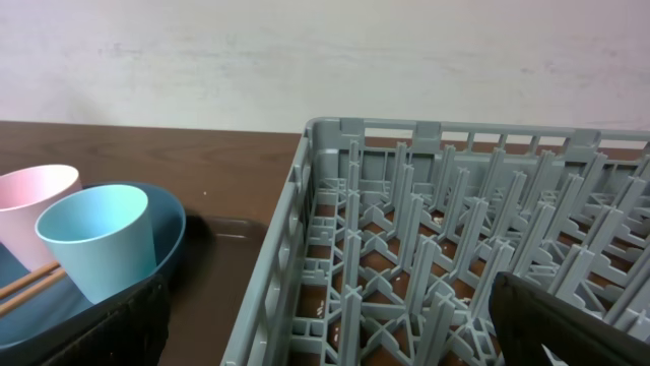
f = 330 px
### Left of the end effector or right of it, where's the brown tray at pixel (208, 283)?
Looks like left.

### Would the light blue cup at pixel (93, 228) remain out ahead of the end effector after it moves 26 cm forward? (Y/N)
N.

### With respect to the gripper, is the light blue cup at pixel (93, 228) located on the left or on the right?
Confirmed: left.

### How much farther forward along the tool axis is the brown tray at pixel (208, 283) than the fingertips? I need it in centimetres.
The brown tray at pixel (208, 283): 16.9 cm.

